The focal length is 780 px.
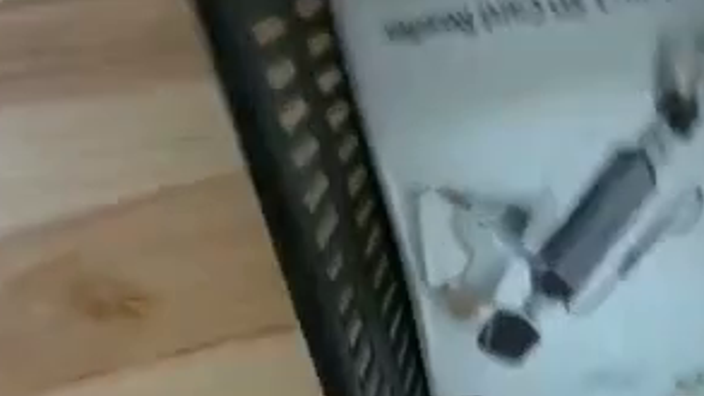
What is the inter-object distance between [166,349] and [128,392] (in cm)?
1.8

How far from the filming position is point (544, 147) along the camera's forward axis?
8.02 inches

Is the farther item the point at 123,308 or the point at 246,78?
the point at 123,308

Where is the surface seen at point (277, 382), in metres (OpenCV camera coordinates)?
(-0.022, 0.055, 0.235)

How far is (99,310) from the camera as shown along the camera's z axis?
0.225m

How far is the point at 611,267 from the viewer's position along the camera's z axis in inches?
8.41

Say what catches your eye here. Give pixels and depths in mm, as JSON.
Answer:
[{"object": "white printed card", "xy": [561, 171], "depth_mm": 205}]

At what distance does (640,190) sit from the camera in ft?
0.658

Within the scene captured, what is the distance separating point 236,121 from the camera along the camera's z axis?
0.501 ft

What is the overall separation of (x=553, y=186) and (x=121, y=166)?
0.364 ft

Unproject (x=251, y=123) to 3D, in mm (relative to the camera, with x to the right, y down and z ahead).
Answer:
(-18, -13, 152)

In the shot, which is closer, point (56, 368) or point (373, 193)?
point (373, 193)

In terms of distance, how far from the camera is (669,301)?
0.216 m

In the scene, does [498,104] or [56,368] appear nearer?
[498,104]

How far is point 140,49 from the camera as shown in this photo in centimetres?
20.4

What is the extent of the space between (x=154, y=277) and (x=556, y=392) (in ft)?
0.386

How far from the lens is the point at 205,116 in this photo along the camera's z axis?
0.209 metres

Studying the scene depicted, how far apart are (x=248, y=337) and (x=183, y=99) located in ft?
0.224
